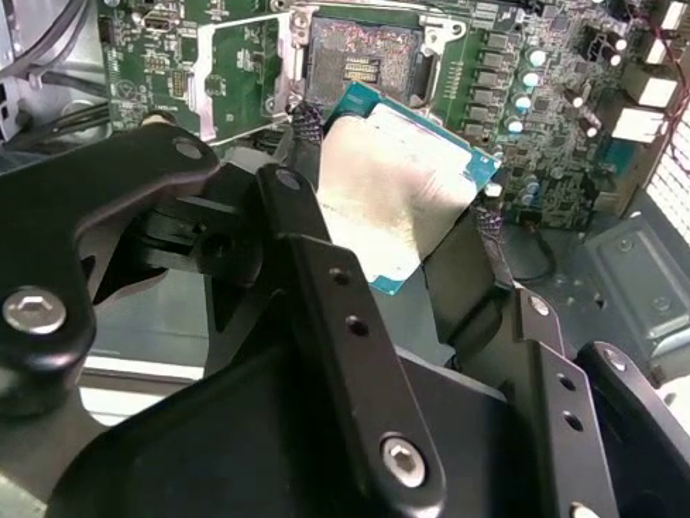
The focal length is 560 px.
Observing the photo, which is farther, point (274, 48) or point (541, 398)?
point (274, 48)

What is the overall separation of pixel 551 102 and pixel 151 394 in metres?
0.258

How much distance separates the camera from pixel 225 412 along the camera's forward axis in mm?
67

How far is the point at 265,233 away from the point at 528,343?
2.03 inches

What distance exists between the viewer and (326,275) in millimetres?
85

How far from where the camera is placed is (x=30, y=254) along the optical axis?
0.069 m

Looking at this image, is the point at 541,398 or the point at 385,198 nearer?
the point at 541,398

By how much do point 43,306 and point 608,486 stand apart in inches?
2.93

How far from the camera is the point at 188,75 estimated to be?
1.008 feet

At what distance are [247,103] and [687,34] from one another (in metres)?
0.233

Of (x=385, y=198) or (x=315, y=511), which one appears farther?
(x=385, y=198)

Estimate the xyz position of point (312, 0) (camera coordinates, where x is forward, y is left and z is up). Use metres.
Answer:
(0.279, 0.017, 0.132)

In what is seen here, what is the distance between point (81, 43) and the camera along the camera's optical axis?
310mm

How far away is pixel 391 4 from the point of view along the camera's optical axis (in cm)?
27.9

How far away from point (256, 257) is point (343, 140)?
43mm

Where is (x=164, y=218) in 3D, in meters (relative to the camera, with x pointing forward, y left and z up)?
(0.101, 0.033, 0.007)

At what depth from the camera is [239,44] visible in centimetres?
29.6

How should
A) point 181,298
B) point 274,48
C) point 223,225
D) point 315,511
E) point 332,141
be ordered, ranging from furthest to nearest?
point 274,48
point 181,298
point 332,141
point 223,225
point 315,511

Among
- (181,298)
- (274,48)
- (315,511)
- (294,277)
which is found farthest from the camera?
(274,48)

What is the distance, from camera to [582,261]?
12.47 inches

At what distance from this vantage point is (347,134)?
13.5 cm

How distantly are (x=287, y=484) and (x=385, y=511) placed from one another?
0.038 ft

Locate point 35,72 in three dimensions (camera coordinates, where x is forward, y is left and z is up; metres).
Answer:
(0.320, 0.182, 0.109)
